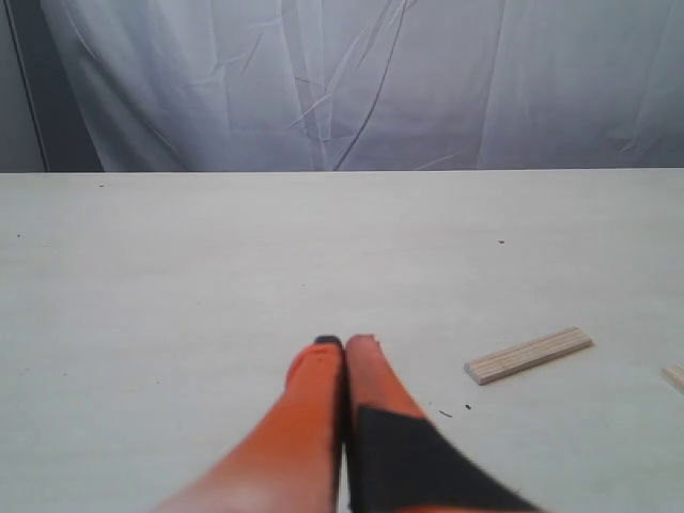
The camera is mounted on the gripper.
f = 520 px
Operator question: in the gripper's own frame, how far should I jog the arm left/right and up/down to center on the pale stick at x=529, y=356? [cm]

14.1 cm right and 15.5 cm down

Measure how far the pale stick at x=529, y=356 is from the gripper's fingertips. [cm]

roughly 31.8 cm

